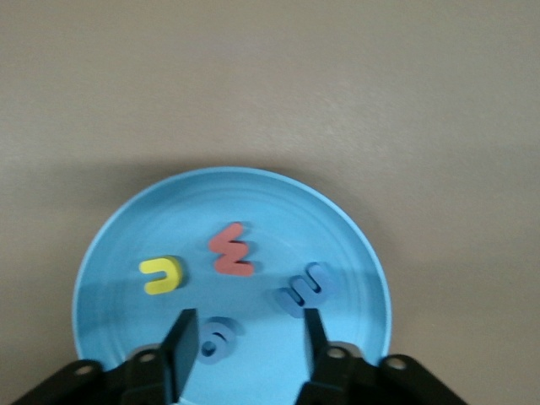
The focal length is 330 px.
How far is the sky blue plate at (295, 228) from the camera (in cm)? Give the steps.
Actual size ≈ 18.9 cm
Opposite edges: (76, 286), (386, 286)
Size in pixels = 386 − 76 = 310 px
Distance from the camera = focal length × actual size ÷ size in pixels = 330 × 18.9 ÷ 310 = 20.1 cm
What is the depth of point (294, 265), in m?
0.217
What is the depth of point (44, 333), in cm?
22.9
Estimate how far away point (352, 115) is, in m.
0.209
